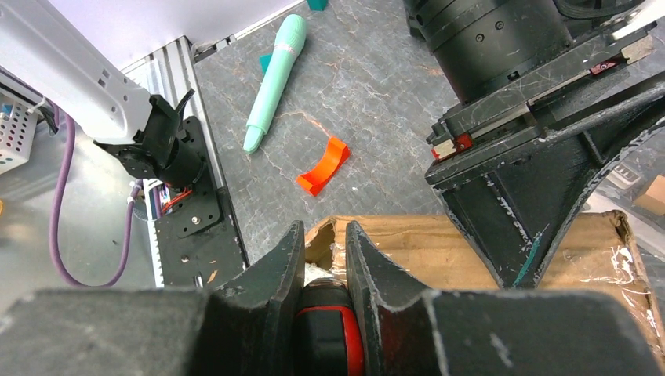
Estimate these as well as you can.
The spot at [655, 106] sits 12.2 cm from the camera.
